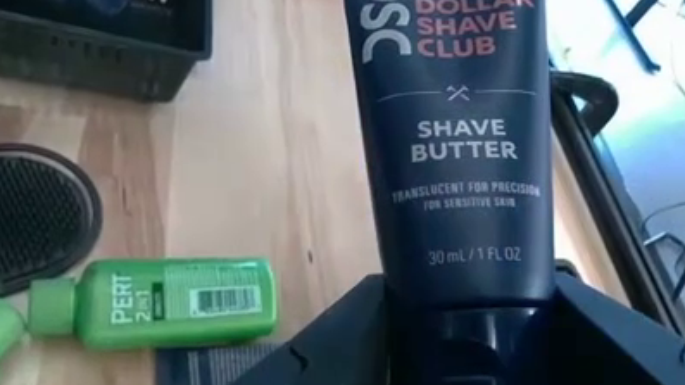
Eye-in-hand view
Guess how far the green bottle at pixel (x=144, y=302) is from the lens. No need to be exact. 23 cm
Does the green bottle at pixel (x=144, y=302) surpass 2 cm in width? yep
